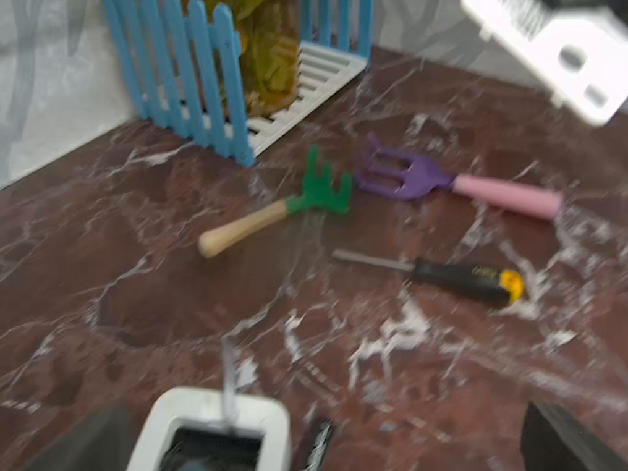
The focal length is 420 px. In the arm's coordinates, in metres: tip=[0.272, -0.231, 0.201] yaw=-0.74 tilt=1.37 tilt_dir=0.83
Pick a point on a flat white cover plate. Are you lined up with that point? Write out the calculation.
Flat white cover plate: pixel (561, 39)
Going straight down, the gripper lands: below the image
Gap right in the image ≈ 0.078 m
Gap up in the image ≈ 0.090 m
Image right, in the arm's axes = (cos(yaw), sin(yaw)) = (cos(-0.74), sin(-0.74)) = (0.738, -0.674)
Image up, in the arm's axes = (-sin(yaw), cos(yaw)) = (0.674, 0.738)
Move = gap right × image right + gap up × image up = 0.078 × (0.738, -0.674) + 0.090 × (0.674, 0.738) = (0.118, 0.014) m
Goal = tip + move = (0.272, -0.231) + (0.118, 0.014) = (0.390, -0.217) m
Length of the move = √(0.118² + 0.014²) = 0.119 m
Lined up (within 0.02 m)? 0.119 ≥ 0.02, so no
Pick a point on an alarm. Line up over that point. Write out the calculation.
Alarm: pixel (201, 468)
Going straight down, the gripper lands: below the image
Gap right in the image ≈ -0.071 m
Gap up in the image ≈ 0.049 m
Image right, in the arm's axes = (cos(yaw), sin(yaw)) = (cos(-0.74), sin(-0.74)) = (0.738, -0.674)
Image up, in the arm's axes = (-sin(yaw), cos(yaw)) = (0.674, 0.738)
Move = gap right × image right + gap up × image up = -0.071 × (0.738, -0.674) + 0.049 × (0.674, 0.738) = (-0.019, 0.084) m
Goal = tip + move = (0.272, -0.231) + (-0.019, 0.084) = (0.253, -0.147) m
Length of the move = √((-0.019)² + 0.084²) = 0.086 m
Lined up before the move (within 0.02 m)? 0.086 ≥ 0.02, so no
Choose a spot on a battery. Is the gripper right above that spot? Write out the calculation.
Battery: pixel (311, 462)
Going straight down, the gripper lands: below the image
Gap right in the image ≈ -0.009 m
Gap up in the image ≈ 0.059 m
Image right, in the arm's axes = (cos(yaw), sin(yaw)) = (cos(-0.74), sin(-0.74)) = (0.738, -0.674)
Image up, in the arm's axes = (-sin(yaw), cos(yaw)) = (0.674, 0.738)
Move = gap right × image right + gap up × image up = -0.009 × (0.738, -0.674) + 0.059 × (0.674, 0.738) = (0.033, 0.050) m
Goal = tip + move = (0.272, -0.231) + (0.033, 0.050) = (0.305, -0.181) m
Length of the move = √(0.033² + 0.050²) = 0.060 m
Lined up (within 0.02 m)? 0.060 ≥ 0.02, so no
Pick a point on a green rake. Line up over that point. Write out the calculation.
Green rake: pixel (326, 191)
Going straight down, the gripper lands: below the image
Gap right in the image ≈ 0.002 m
Gap up in the image ≈ 0.305 m
Image right, in the arm's axes = (cos(yaw), sin(yaw)) = (cos(-0.74), sin(-0.74)) = (0.738, -0.674)
Image up, in the arm's axes = (-sin(yaw), cos(yaw)) = (0.674, 0.738)
Move = gap right × image right + gap up × image up = 0.002 × (0.738, -0.674) + 0.305 × (0.674, 0.738) = (0.207, 0.224) m
Goal = tip + move = (0.272, -0.231) + (0.207, 0.224) = (0.479, -0.007) m
Length of the move = √(0.207² + 0.224²) = 0.305 m
Lined up before the move (within 0.02 m)? 0.305 ≥ 0.02, so no
